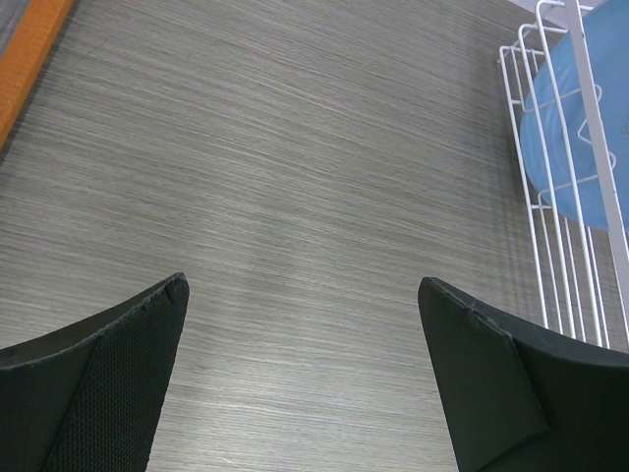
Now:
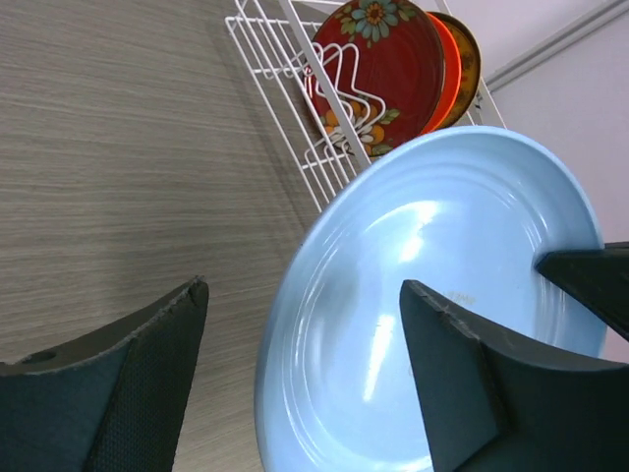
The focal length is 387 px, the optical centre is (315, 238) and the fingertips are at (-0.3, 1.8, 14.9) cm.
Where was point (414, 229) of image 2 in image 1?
out of view
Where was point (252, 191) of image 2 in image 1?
[470, 218]
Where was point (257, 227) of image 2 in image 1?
[464, 254]
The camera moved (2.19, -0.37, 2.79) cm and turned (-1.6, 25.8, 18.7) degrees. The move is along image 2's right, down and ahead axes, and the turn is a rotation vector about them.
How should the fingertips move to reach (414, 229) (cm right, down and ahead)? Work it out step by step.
Same point in image 1: out of view, so can't triangulate
Estimated depth ≈ 18.0 cm
Right of the camera = (x - centre x) · depth / focal length = (414 - 315) · 18.0 / 387 = 4.6 cm
Down from the camera = (y - centre y) · depth / focal length = (229 - 238) · 18.0 / 387 = -0.4 cm
Offset = (right, down, depth) - fingertips = (4.6, -0.4, 18.0) - (-0.3, 1.8, 14.9) = (4.9, -2.2, 3.1) cm
Is that point where the fingertips would close? no
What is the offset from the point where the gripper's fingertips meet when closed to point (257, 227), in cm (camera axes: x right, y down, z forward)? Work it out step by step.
Same point in image 1: (464, 254)
Lens distortion: small
Corrected for the turn = (464, 254) rotated by (1.6, -25.8, -18.7) degrees = (282, 224)
Disparity in x = 282 - 257 = 25 px
Pixels from centre = 282 - 315 = -33 px
Depth = (focal length · move right - pixels from centre · move ahead) / disparity = (387 · 2.19 - (-33) · 2.79) / 25 = (847.53 - (-92.07)) / 25 = 939.6 / 25 = 37.6 cm
Right of the camera = (x - centre x) · depth / focal length = (257 - 315) · 37.6 / 387 = -5.6 cm
Down from the camera = (y - centre y) · depth / focal length = (227 - 238) · 37.6 / 387 = -1.1 cm
Offset = (right, down, depth) - fingertips = (-5.6, -1.1, 37.6) - (-0.3, 1.8, 14.9) = (-5.3, -2.9, 22.7) cm
Is that point where the fingertips would close? no
